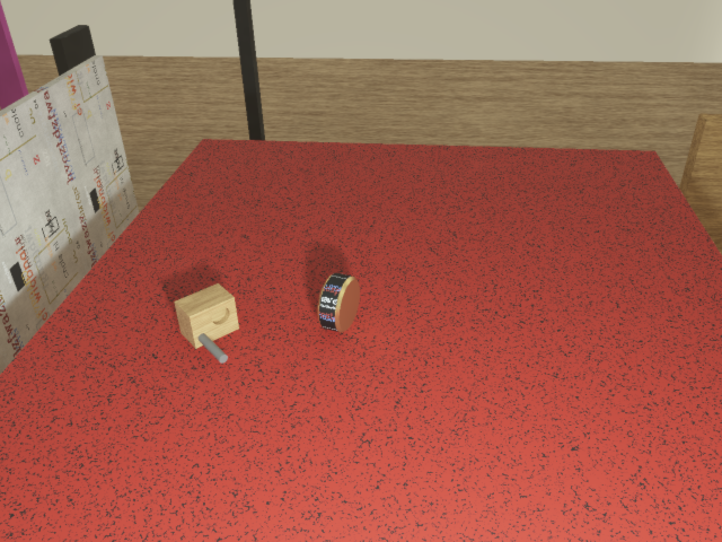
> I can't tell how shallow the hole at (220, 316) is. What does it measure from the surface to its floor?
11 mm
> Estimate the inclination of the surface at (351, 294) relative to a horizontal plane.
90°
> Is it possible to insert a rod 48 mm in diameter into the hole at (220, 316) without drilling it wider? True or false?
false
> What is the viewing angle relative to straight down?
57°
